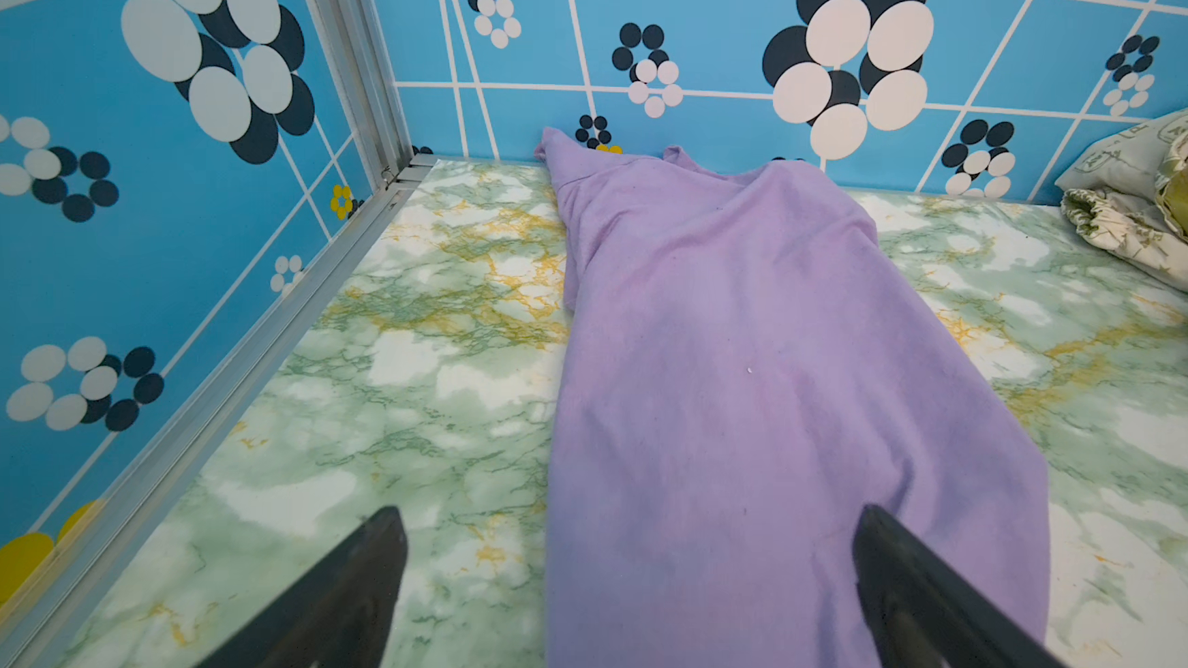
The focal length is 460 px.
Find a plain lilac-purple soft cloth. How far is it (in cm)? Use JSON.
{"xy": [773, 393], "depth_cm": 25.7}
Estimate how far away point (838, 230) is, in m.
0.361
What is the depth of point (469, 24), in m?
0.435
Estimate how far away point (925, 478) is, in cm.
22.3
